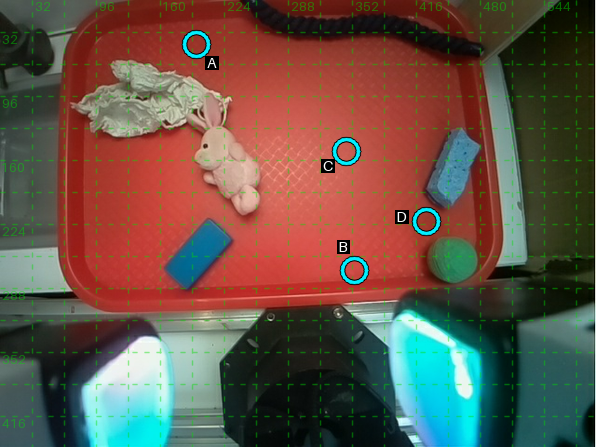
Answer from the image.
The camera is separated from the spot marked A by 306 mm.
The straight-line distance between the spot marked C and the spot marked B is 117 mm.
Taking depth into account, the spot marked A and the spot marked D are 293 mm apart.
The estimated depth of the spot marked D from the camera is 299 mm.
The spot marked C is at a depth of 303 mm.
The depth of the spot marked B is 295 mm.
